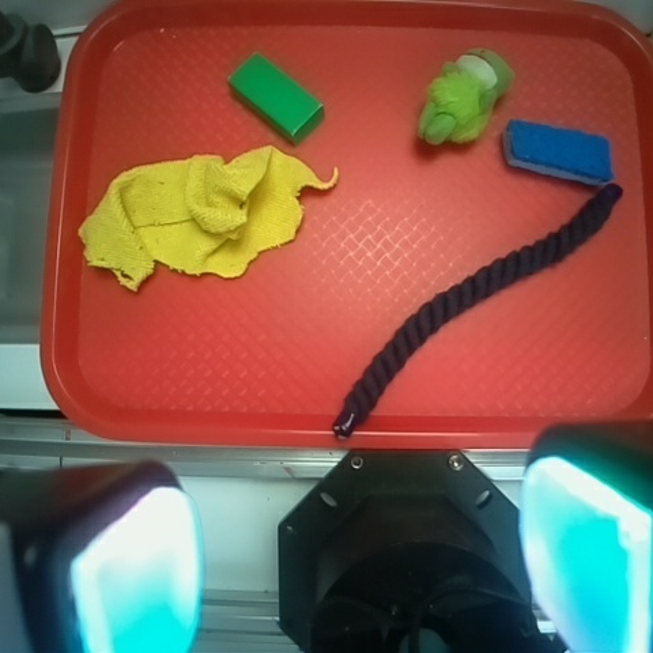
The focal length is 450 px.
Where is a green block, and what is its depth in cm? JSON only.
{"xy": [278, 97], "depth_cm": 27.5}
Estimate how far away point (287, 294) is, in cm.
27.6
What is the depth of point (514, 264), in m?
0.273
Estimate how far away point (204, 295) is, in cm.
27.6
